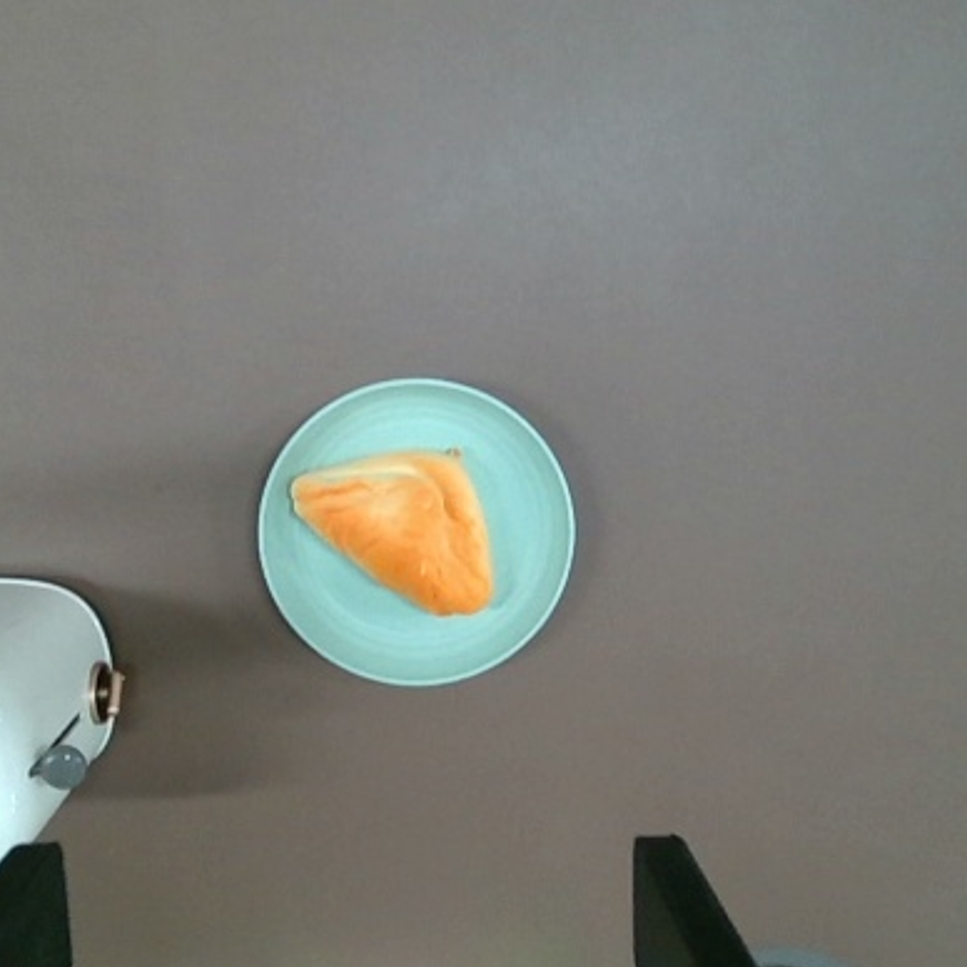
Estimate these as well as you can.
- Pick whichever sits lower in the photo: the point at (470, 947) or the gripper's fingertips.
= the point at (470, 947)
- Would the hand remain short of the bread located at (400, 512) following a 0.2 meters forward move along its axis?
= yes
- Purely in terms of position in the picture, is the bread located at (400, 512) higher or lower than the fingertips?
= higher
